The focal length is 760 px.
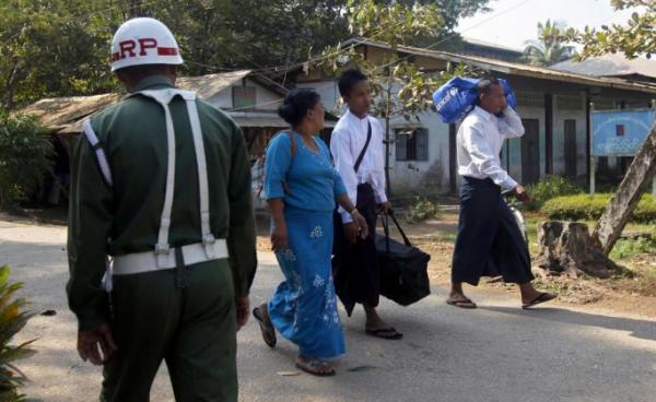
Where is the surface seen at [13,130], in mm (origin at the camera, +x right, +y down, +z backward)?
(-6333, -1421, -15242)

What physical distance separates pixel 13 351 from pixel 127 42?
4.54 ft

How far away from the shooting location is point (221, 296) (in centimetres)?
262

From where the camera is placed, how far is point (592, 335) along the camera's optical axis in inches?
204

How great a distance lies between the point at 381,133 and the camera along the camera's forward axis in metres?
5.23

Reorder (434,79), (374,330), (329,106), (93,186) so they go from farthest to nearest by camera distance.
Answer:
(329,106)
(434,79)
(374,330)
(93,186)

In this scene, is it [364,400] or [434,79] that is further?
[434,79]

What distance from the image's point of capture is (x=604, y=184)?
73.4ft

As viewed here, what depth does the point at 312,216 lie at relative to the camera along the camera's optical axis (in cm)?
431

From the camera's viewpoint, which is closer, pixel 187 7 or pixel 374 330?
pixel 374 330

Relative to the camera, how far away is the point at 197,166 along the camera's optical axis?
2562 millimetres

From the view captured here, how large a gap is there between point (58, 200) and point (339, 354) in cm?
1603

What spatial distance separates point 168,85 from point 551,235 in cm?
535

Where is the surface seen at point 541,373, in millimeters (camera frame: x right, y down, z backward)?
(1244, 1002, -4402)

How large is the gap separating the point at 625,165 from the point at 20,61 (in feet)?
59.6

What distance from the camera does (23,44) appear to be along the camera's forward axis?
2019 centimetres

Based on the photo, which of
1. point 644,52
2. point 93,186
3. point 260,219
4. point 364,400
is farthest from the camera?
point 260,219

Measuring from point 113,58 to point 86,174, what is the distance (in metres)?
0.45

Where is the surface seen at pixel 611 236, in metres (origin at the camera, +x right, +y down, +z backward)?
(2.75, 0.34, -7.32)

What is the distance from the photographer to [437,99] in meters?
6.13

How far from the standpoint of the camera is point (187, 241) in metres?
2.54

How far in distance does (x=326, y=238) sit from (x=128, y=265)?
1953 millimetres

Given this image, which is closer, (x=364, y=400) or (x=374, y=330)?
(x=364, y=400)
